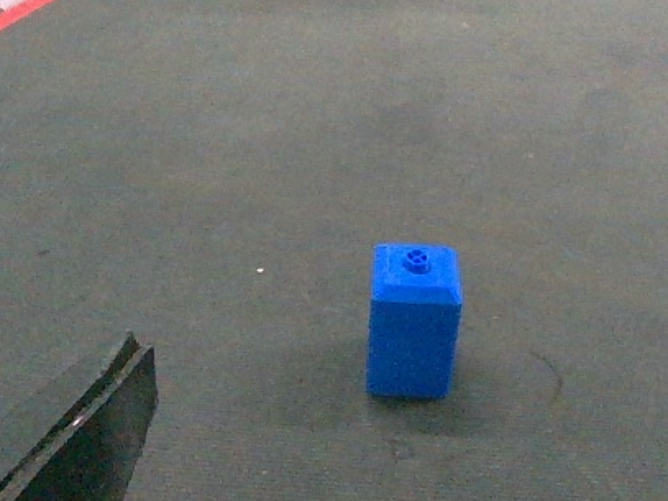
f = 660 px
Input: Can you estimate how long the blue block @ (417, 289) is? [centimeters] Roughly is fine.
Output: approximately 8 cm
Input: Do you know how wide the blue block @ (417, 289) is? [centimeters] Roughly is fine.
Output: approximately 4 cm
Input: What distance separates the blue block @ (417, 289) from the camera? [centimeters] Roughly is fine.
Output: approximately 32 cm
